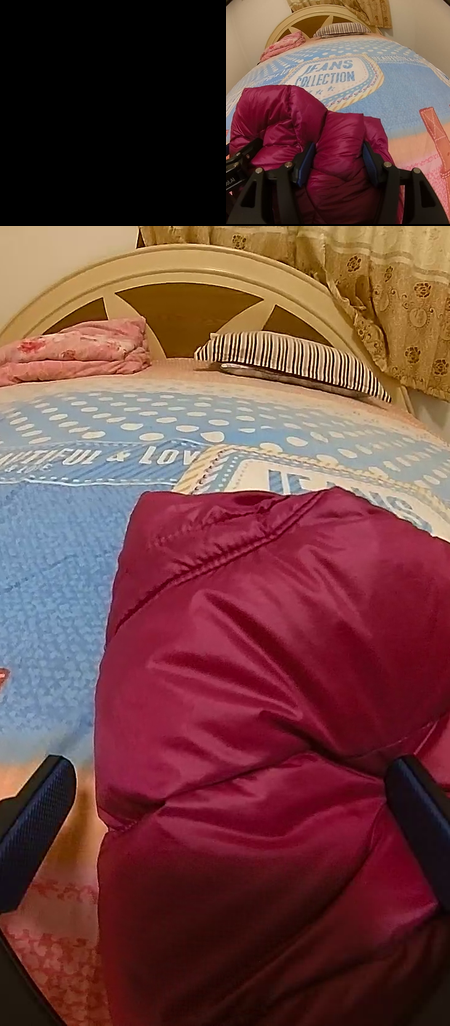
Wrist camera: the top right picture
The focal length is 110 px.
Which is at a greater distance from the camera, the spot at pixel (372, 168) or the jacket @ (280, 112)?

The jacket @ (280, 112) is the more distant one.

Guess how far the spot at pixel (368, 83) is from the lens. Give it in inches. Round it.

Roughly 9in from the viewpoint.

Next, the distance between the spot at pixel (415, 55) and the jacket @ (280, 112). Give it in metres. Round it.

Close to 0.66m.

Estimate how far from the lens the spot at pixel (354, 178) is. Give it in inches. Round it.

Estimated at 3in.

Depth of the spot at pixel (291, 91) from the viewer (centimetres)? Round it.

Close to 11cm.

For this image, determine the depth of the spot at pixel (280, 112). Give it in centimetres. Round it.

11cm, roughly.

